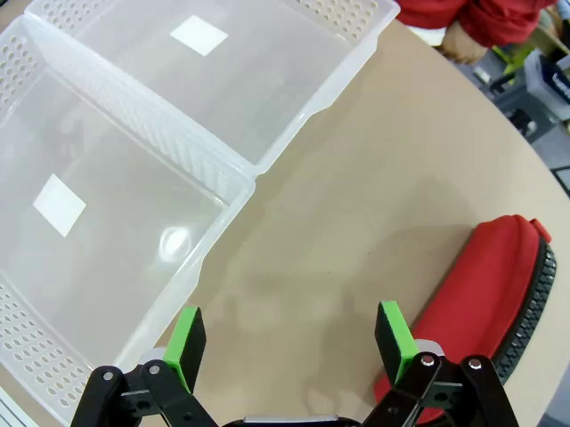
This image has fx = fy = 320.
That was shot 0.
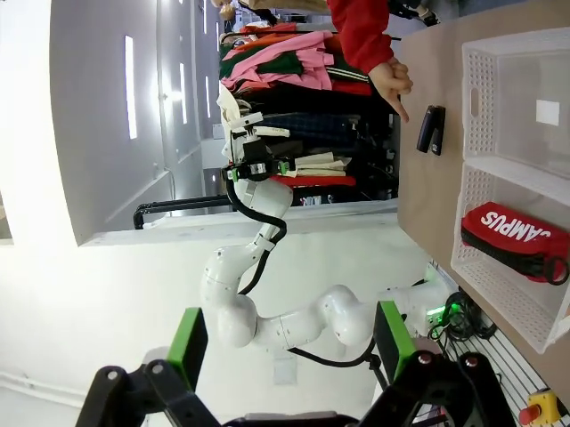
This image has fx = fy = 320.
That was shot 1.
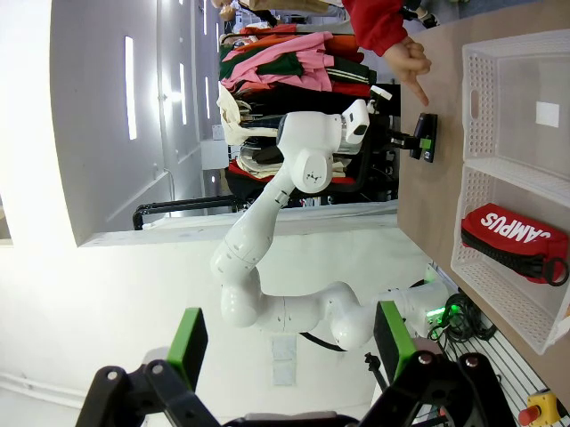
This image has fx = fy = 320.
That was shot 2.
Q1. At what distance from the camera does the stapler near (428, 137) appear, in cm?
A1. 69.3 cm

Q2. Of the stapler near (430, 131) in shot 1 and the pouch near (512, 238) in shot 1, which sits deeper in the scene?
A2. The stapler

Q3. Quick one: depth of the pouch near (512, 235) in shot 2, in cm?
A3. 42.5 cm

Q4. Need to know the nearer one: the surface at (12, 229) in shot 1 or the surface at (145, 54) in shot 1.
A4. The surface at (12, 229) in shot 1

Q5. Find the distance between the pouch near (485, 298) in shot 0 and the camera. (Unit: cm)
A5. 21.6 cm

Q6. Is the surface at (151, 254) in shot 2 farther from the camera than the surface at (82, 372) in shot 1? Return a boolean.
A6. False

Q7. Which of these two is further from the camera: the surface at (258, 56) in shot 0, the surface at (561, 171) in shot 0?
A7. The surface at (561, 171) in shot 0

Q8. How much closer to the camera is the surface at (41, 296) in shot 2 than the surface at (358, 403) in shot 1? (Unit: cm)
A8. 38.3 cm

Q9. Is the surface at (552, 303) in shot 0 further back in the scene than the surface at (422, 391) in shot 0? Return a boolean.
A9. True

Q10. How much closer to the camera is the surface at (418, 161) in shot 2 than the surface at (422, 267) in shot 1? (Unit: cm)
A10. 132.5 cm

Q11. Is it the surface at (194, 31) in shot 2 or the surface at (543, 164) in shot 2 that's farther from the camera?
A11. The surface at (194, 31) in shot 2

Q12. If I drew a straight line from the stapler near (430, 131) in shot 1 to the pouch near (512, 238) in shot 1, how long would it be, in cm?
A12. 35.9 cm

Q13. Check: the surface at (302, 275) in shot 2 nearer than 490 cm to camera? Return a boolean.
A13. True

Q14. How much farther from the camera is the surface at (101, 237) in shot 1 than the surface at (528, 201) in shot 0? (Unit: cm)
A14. 157.8 cm

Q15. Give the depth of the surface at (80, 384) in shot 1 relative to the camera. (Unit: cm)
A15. 207.9 cm

